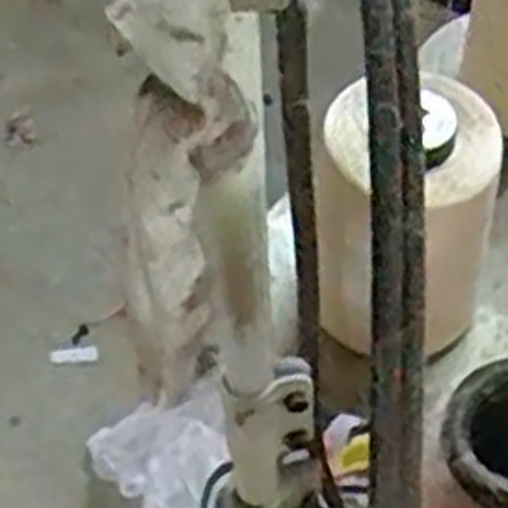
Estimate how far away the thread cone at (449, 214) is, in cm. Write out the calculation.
Edge pixels: (440, 73), (427, 356)
True span ~ 10.7 cm
Span in pixels = sqrt((440 - 427)**2 + (356 - 73)**2) = 283 px
Focal length ~ 1130 px
Depth = focal length * true span / span in pixels = 1130 * 10.7 / 283 = 42.7 cm
